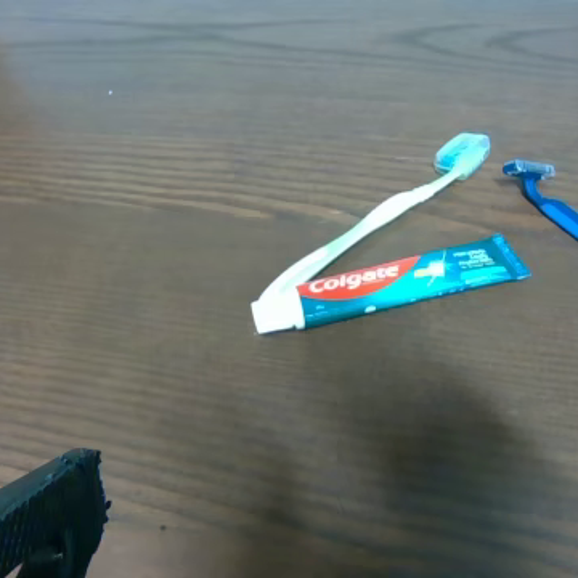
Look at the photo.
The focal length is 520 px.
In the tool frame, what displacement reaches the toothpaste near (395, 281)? 2.8 cm to the right, 4.2 cm down, 17.0 cm forward
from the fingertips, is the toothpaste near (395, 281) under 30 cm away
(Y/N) Y
